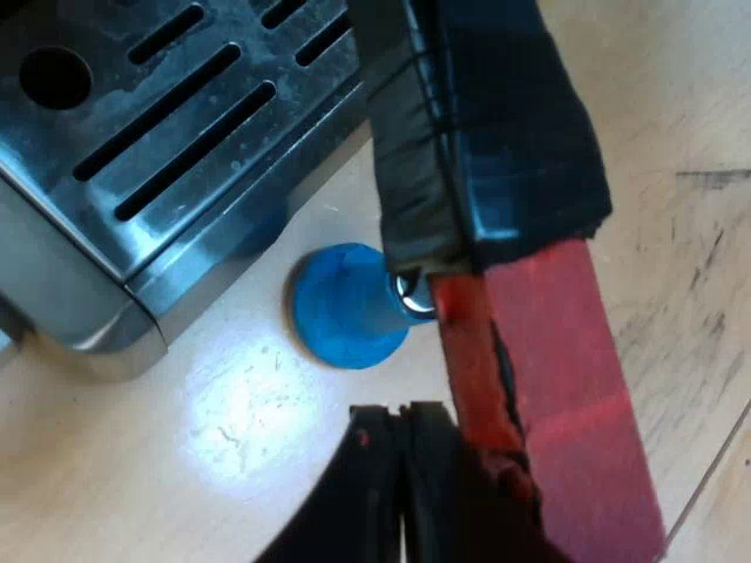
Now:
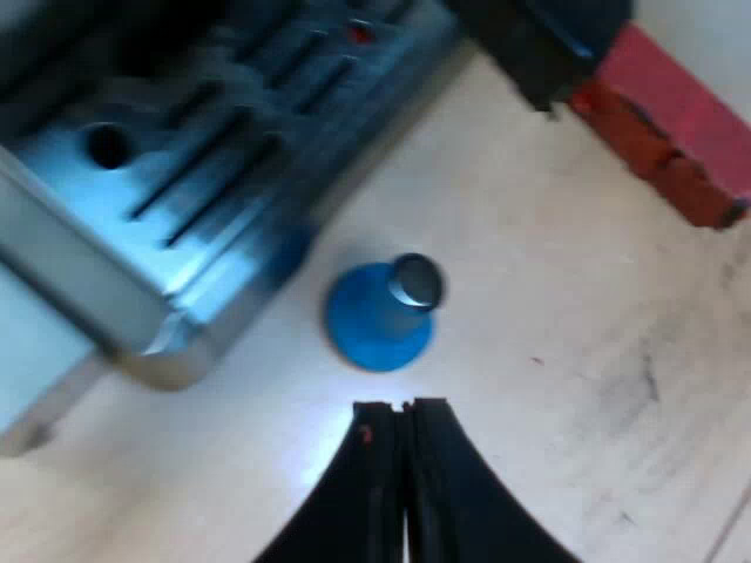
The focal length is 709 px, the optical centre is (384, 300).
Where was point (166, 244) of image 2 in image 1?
[121, 214]
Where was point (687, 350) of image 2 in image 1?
[652, 355]
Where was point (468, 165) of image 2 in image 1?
hidden
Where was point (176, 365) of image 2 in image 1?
[124, 362]
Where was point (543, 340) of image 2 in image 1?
hidden
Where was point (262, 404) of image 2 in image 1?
[212, 400]
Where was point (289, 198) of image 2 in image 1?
[277, 166]
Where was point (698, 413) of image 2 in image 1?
[657, 421]
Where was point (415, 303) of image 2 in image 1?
[422, 308]
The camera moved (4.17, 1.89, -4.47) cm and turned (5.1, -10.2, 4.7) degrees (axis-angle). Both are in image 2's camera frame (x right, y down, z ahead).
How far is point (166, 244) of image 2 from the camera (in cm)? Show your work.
In image 1: (121, 214)
Lens distortion: small
Without the rotation = (121, 214) rotated by (-5.1, 10.2, -4.7) degrees = (255, 296)
Shift in x = 255 - 166 = 89 px
Pixels from centre = 255 - 384 = -129 px
Depth = (focal length * move right - pixels from centre * move ahead) / shift = (709 * 4.17 - (-129) * (-4.47)) / 89 = (2956.53 - 576.63) / 89 = 2379.9 / 89 = 26.7 cm
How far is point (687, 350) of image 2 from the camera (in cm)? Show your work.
In image 1: (652, 355)
Lens distortion: small
Without the rotation = (652, 355) rotated by (-5.1, 10.2, -4.7) degrees = (819, 397)
Shift in x = 819 - 687 = 132 px
Pixels from centre = 819 - 384 = 435 px
Depth = (focal length * move right - pixels from centre * move ahead) / shift = (709 * 4.17 - 435 * (-4.47)) / 132 = (2956.53 - (-1944.45)) / 132 = 4900.98 / 132 = 37.1 cm
